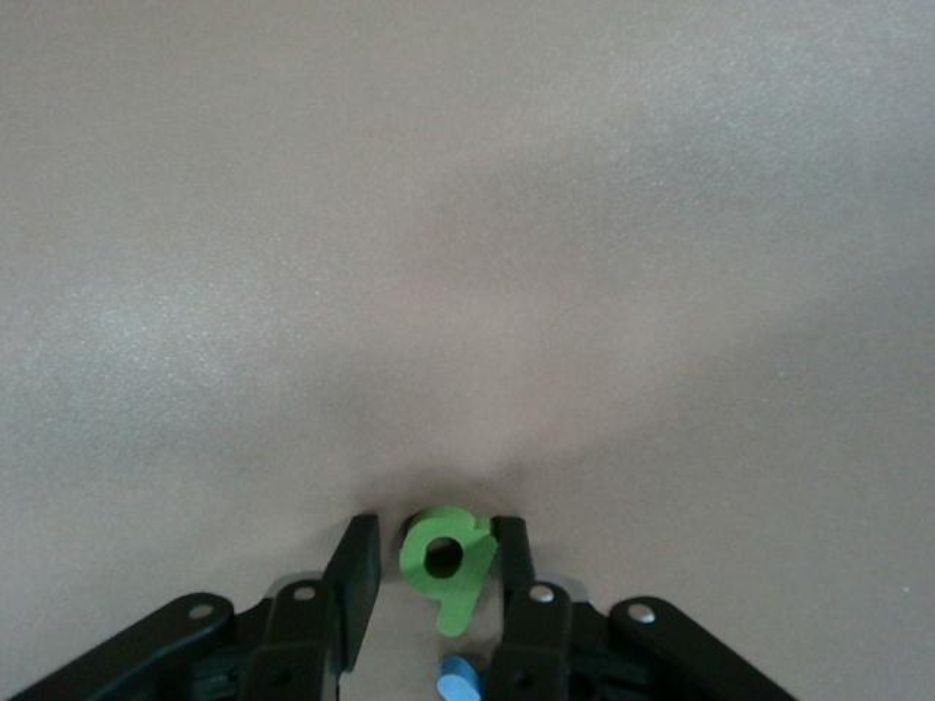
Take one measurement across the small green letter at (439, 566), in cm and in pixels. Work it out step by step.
Actual size ≈ 2.3 cm
Edges: (401, 552), (483, 583)
Size in pixels = √((483 - 401)² + (583 - 552)²) = 88 px
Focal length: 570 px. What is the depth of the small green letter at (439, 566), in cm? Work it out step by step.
Depth = focal length · actual size / size in pixels = 570 · 2.3 / 88 = 14.9 cm
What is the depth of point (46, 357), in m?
0.150
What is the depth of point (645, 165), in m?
0.141
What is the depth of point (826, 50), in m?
0.136
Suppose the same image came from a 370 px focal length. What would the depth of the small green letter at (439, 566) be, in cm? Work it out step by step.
Depth = focal length · actual size / size in pixels = 370 · 2.3 / 88 = 9.7 cm
